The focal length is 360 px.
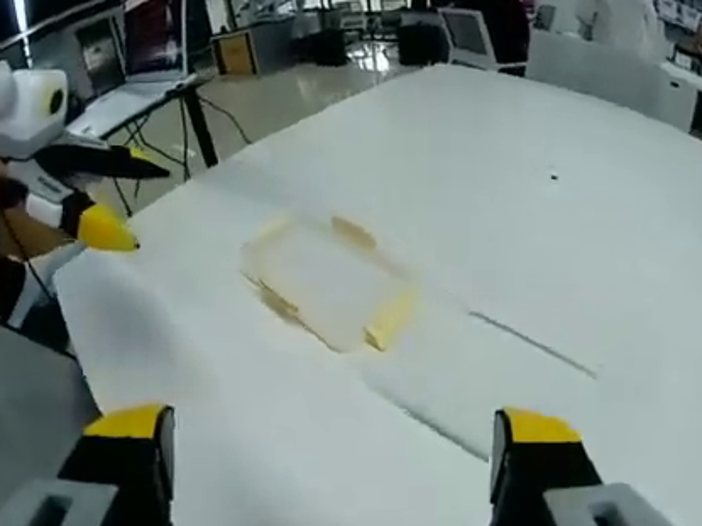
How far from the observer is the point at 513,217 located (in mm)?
394

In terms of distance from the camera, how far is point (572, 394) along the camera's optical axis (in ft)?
0.752

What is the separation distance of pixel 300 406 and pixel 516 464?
0.681 feet

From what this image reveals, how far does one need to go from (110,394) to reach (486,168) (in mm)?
544

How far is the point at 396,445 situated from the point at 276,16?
5.461 meters

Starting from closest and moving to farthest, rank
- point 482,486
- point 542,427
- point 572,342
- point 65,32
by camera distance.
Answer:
point 542,427 < point 482,486 < point 572,342 < point 65,32

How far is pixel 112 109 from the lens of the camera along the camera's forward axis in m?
0.537

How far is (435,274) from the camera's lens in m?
0.341

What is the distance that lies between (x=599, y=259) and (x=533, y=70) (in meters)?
0.842

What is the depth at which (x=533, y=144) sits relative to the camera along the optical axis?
531mm

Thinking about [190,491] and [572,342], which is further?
[572,342]

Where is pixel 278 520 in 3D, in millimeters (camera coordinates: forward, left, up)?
(189, 45, -174)

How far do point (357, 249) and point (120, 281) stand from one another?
295 millimetres

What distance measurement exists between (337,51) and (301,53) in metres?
0.591

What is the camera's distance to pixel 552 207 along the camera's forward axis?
400 mm

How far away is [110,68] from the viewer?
393.8 cm

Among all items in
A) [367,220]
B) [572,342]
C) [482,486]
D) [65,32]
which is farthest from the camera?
[65,32]

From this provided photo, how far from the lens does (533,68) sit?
2.833 feet

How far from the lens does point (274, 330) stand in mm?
310

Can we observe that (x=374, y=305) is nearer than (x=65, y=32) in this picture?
Yes

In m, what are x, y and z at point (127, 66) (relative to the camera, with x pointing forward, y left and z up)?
(0.630, 0.530, 0.463)

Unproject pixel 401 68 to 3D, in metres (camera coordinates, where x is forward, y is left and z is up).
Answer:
(3.547, -0.599, 2.171)

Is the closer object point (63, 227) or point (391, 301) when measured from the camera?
point (63, 227)
